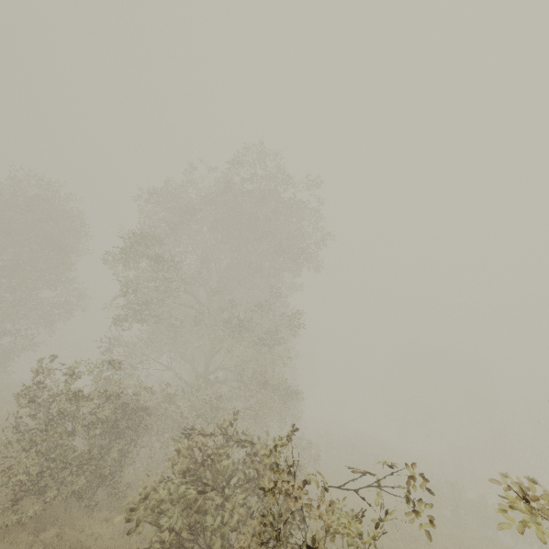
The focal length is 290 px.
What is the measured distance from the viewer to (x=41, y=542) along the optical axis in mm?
7063

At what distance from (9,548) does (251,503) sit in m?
6.97

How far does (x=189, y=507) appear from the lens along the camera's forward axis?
5731 millimetres

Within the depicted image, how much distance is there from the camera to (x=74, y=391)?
303 inches

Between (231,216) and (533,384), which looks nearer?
(231,216)

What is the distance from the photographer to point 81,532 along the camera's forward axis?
7.32 m

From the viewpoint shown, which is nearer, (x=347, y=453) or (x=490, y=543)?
(x=490, y=543)

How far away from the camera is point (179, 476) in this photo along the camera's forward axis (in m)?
5.87

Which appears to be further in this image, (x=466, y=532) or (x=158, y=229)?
(x=158, y=229)

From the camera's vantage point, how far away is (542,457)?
3136 cm

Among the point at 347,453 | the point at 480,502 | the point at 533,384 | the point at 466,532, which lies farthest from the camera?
the point at 533,384

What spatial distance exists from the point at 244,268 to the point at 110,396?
44.0 feet

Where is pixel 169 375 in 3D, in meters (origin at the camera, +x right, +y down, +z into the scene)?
(-9.74, 9.36, 27.43)

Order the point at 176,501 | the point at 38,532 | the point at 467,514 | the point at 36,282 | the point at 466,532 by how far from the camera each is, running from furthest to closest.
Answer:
1. the point at 36,282
2. the point at 467,514
3. the point at 466,532
4. the point at 38,532
5. the point at 176,501

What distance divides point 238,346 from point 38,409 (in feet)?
25.4

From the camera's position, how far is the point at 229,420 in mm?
6531

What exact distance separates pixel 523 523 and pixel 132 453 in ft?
35.3

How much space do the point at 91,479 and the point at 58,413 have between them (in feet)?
9.25
